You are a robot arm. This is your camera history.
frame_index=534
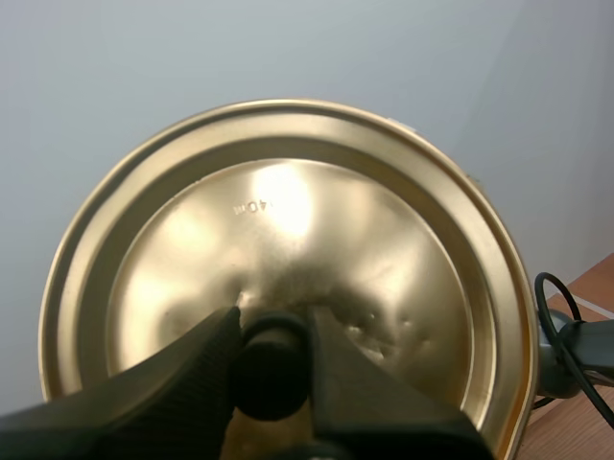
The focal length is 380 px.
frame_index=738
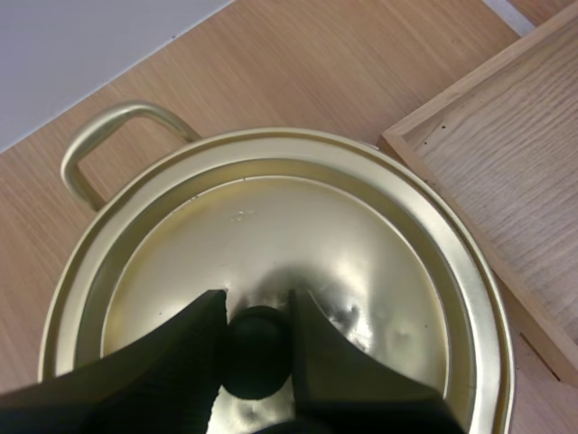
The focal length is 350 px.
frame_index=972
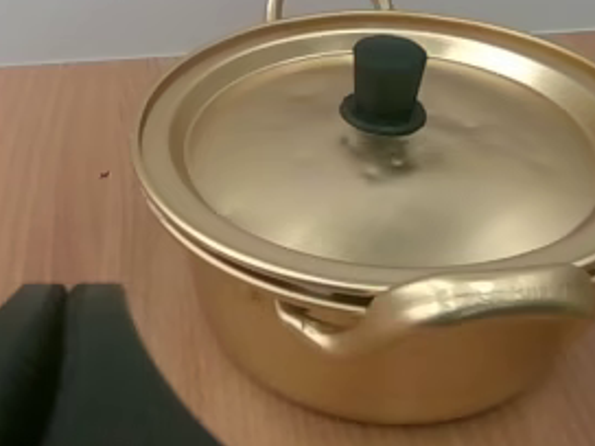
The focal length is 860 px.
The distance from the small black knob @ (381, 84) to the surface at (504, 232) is 5.9cm.
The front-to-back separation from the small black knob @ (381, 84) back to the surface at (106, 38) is 20.3cm.
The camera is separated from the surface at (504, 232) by 24.9cm.
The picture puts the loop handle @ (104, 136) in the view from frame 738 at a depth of 13.4cm.
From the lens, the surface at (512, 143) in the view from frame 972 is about 28.2cm away.
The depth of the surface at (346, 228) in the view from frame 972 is 24.9cm.
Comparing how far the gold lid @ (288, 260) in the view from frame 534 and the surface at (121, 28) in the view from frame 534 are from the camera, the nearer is the gold lid @ (288, 260) in the view from frame 534.
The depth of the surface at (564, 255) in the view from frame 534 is 64.6cm.
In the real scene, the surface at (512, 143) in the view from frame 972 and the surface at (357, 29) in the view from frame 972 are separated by 9.6cm, point to point.
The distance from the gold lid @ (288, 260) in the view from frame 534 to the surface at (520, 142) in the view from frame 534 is 53.0cm.
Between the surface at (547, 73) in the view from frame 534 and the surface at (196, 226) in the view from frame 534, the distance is 57.4cm.
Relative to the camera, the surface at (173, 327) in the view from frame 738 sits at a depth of 9.1cm.
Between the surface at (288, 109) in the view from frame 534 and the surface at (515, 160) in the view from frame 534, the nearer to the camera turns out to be the surface at (288, 109) in the view from frame 534.
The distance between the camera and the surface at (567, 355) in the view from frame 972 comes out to 31.4cm.
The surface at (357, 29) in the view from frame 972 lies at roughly 35.0cm from the camera.
